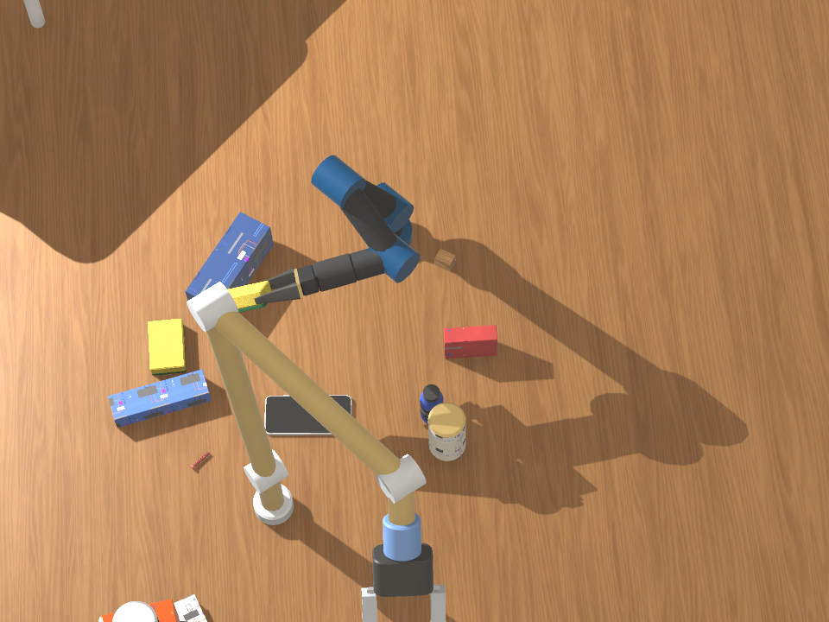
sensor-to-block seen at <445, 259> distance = 4.07 metres
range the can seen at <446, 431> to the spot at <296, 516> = 0.31 metres
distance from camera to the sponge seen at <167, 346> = 4.00 metres
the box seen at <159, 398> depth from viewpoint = 3.95 metres
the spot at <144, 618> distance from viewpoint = 3.54 metres
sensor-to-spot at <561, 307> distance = 4.05 metres
